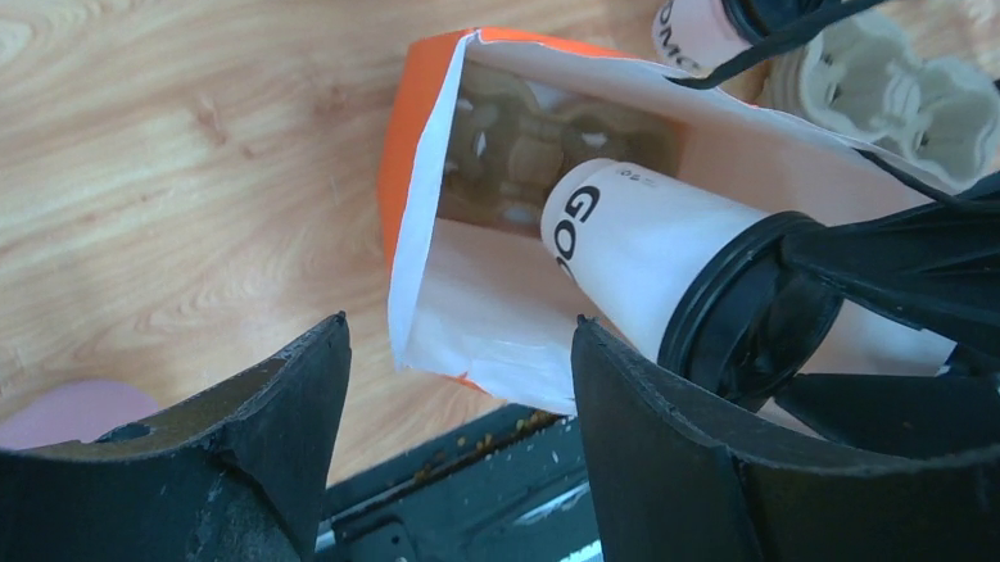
Query: How far away is the black lid at (756,312) from the hand's fingertips in m?
Result: 0.113 m
